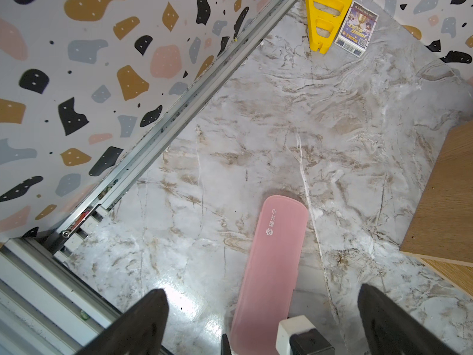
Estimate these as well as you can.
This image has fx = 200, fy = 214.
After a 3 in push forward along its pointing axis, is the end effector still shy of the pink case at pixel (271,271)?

Yes

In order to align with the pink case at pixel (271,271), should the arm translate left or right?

Right

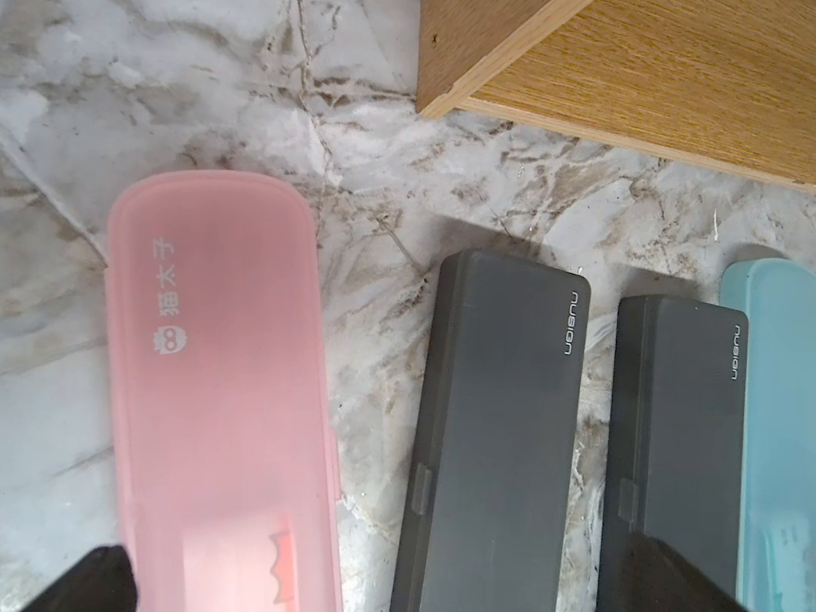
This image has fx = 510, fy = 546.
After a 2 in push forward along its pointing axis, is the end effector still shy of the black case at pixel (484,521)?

Yes

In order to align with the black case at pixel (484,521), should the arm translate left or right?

Right

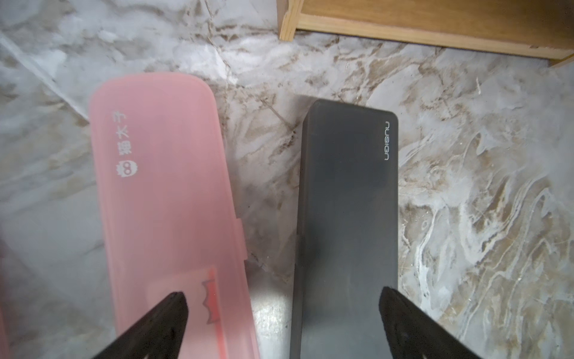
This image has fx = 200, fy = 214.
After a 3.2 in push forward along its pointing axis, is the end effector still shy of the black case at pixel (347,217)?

No

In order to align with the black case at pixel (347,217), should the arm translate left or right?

Right

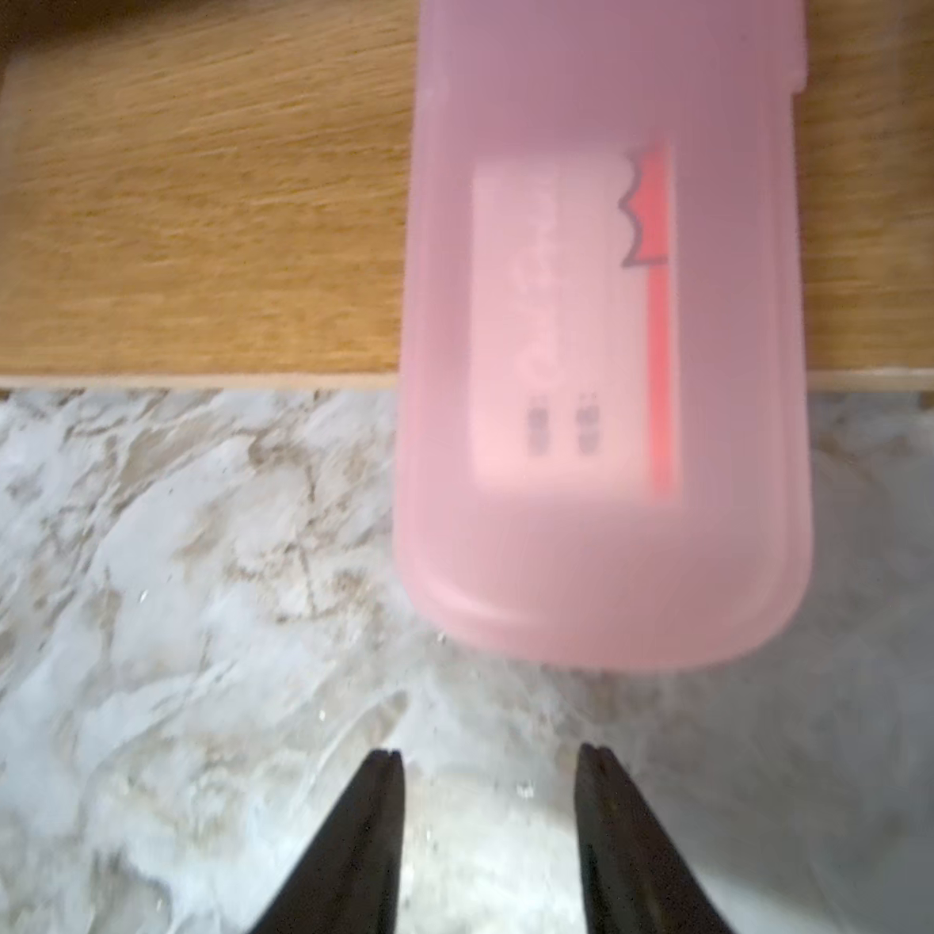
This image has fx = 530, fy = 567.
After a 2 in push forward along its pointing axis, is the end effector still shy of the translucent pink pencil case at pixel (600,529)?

No

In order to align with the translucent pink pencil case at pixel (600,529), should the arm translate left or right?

Right

